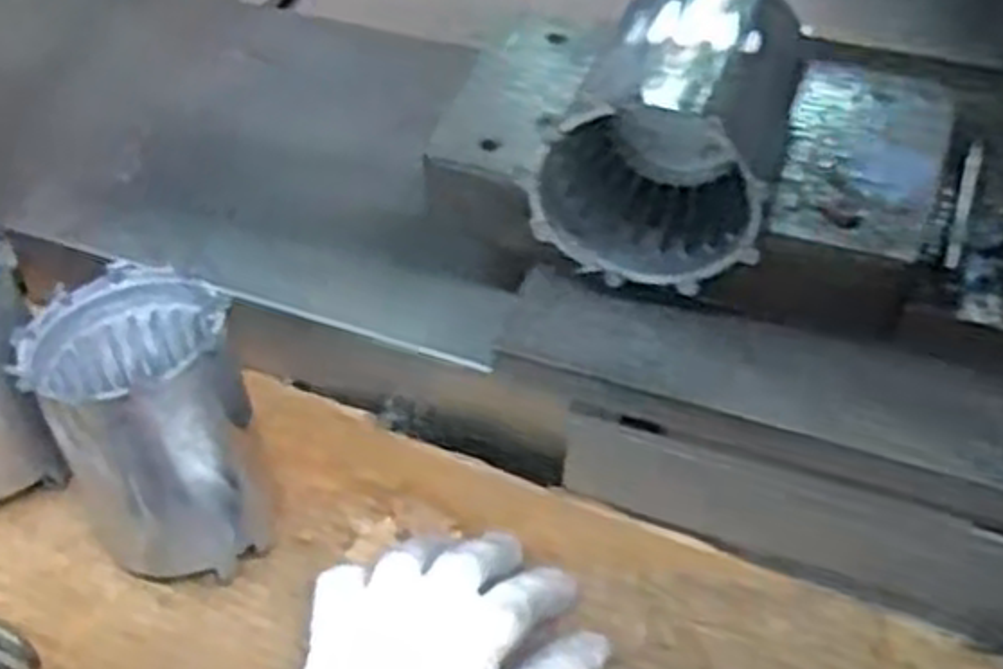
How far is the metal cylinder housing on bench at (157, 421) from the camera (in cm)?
58.1
